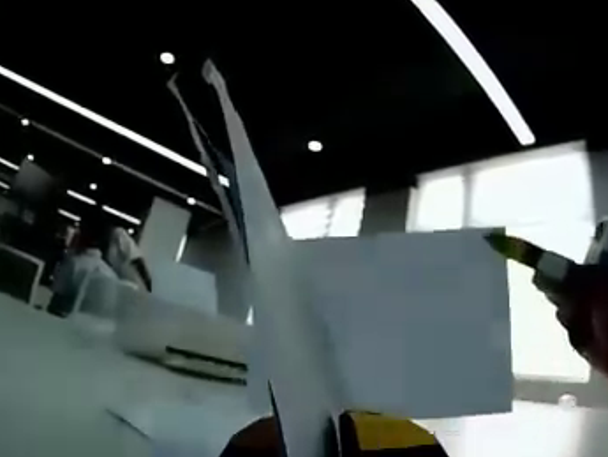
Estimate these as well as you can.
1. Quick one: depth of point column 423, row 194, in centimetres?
338.9 cm.
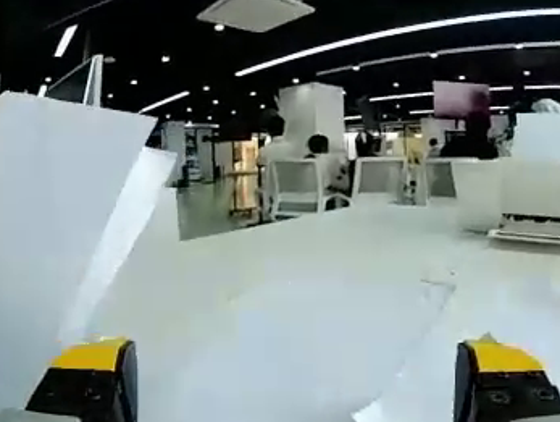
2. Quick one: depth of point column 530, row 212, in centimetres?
53.7 cm.
